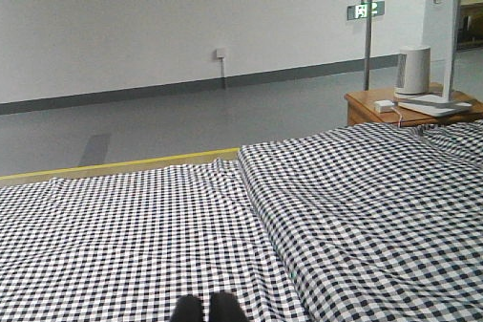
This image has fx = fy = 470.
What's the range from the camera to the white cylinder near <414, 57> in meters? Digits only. 1.83
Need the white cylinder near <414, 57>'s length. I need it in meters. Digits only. 0.18
